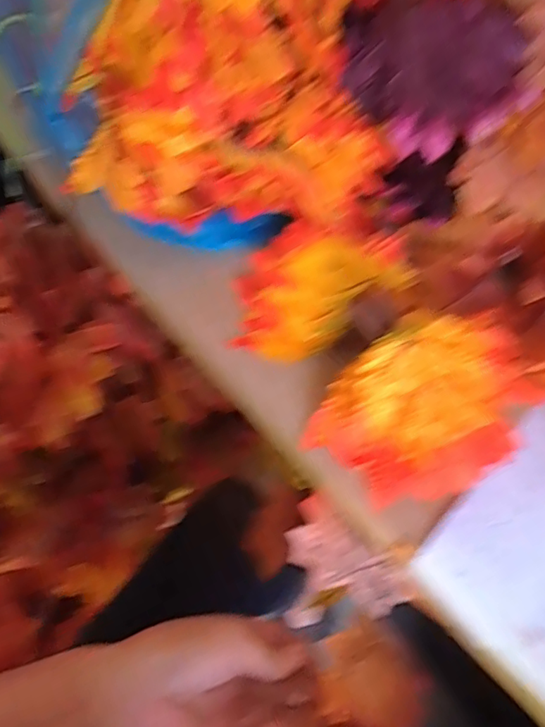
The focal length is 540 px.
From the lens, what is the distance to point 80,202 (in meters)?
0.490

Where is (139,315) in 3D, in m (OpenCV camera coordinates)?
(-0.128, -0.047, 0.526)

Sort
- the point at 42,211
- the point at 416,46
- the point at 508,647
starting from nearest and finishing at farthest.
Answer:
the point at 508,647, the point at 416,46, the point at 42,211

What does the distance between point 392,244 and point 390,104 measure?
10.0 centimetres

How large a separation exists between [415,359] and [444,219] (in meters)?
0.164

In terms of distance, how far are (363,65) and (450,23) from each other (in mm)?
66

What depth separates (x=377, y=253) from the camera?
1.286 ft

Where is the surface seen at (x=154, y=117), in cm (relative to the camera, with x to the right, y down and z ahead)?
(-8.8, -18.5, 40.1)

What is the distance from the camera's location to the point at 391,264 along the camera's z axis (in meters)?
0.388

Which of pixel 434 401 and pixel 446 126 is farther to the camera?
pixel 446 126

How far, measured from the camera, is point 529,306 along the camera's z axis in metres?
0.365

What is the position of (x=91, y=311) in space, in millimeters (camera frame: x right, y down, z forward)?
(-176, -51, 534)

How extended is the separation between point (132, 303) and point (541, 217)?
0.362 m

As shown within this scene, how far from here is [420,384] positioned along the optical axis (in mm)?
305

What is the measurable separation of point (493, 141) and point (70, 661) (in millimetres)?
445

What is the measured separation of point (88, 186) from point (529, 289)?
12.53 inches

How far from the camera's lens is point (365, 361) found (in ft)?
1.040

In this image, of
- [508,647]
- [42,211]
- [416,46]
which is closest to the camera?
[508,647]

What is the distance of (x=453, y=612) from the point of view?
11.92 inches

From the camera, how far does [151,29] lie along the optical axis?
1.164 ft

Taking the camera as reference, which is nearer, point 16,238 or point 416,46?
point 416,46

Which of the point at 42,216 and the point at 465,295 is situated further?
the point at 42,216

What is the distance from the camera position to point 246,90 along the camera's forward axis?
16.90 inches
